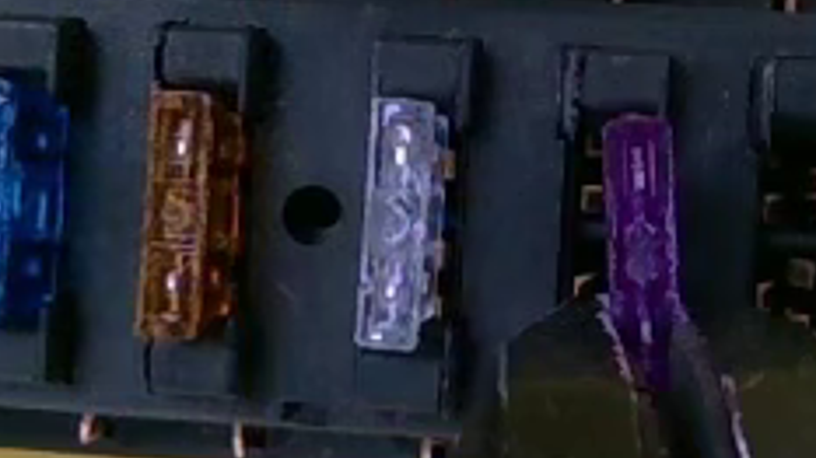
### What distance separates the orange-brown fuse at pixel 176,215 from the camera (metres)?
Its depth is about 0.114 metres.

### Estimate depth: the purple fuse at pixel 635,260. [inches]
It's roughly 4.2 inches from the lens.

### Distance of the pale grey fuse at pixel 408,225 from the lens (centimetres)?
I'd say 11.2 centimetres.

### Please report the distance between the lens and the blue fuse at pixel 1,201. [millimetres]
About 114 millimetres.

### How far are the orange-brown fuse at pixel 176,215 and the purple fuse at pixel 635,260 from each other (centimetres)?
Roughly 3.8 centimetres.

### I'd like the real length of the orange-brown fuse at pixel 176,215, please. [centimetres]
I'd say 2.1 centimetres.

